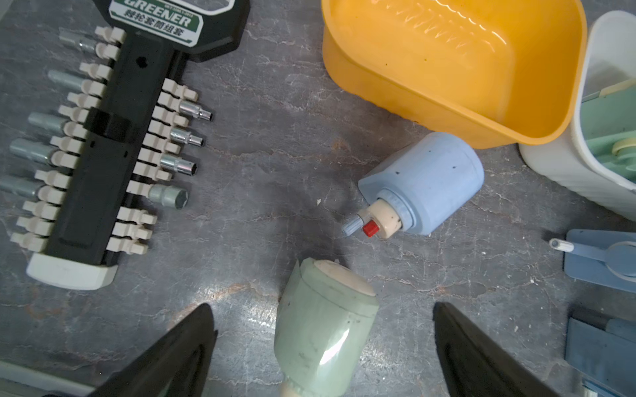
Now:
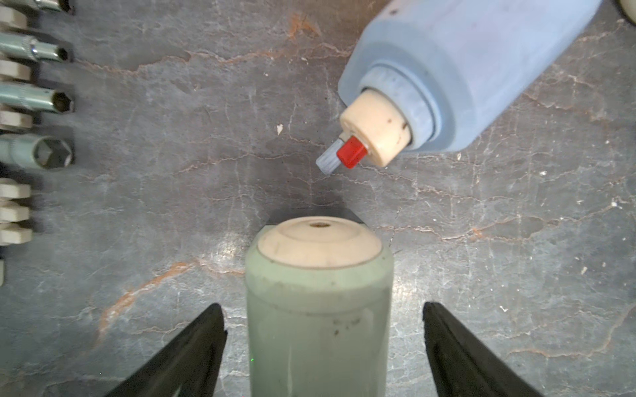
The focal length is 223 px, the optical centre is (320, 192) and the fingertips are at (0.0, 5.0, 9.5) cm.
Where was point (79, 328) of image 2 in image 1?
[153, 325]
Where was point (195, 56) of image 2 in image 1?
[276, 153]
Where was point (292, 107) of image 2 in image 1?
[328, 189]
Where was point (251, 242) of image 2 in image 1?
[289, 274]
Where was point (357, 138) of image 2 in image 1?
[374, 221]
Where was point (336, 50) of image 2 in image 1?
[358, 160]
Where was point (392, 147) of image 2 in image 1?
[392, 229]
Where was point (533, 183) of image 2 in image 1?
[477, 259]
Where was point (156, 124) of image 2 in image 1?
[243, 188]
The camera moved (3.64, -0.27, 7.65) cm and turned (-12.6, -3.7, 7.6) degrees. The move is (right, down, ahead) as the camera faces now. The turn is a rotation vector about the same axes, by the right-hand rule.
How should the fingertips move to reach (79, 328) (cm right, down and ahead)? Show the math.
In image 1: (153, 325)
Lens distortion: small
Without the rotation = (153, 325) rotated by (12.6, 3.7, -7.6) degrees = (203, 278)
Shift in x = 203 - 79 = 124 px
Pixels from centre = 203 - 320 = -117 px
Depth = (focal length × move right - pixels from centre × move ahead) / shift = (223 × 3.64 - (-117) × 7.65) / 124 = (811.72 - (-895.05)) / 124 = 1706.77 / 124 = 13.8 cm
Right of the camera ≈ -15.0 cm
Down from the camera ≈ 7.9 cm
Offset = (right, down, depth) - fingertips = (-15.0, 7.9, 13.8) - (0.0, 5.0, 9.5) = (-15.0, 2.9, 4.3) cm
Is that point where the fingertips would close? no
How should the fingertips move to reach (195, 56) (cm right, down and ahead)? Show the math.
In image 1: (276, 153)
Lens distortion: small
Without the rotation = (276, 153) rotated by (12.6, 3.7, -7.6) degrees = (280, 106)
Shift in x = 280 - 195 = 85 px
Pixels from centre = 280 - 320 = -40 px
Depth = (focal length × move right - pixels from centre × move ahead) / shift = (223 × 3.64 - (-40) × 7.65) / 85 = (811.72 - (-306)) / 85 = 1117.72 / 85 = 13.1 cm
Right of the camera ≈ -7.3 cm
Down from the camera ≈ -7.5 cm
Offset = (right, down, depth) - fingertips = (-7.3, -7.5, 13.1) - (0.0, 5.0, 9.5) = (-7.3, -12.5, 3.6) cm
Is that point where the fingertips would close? no
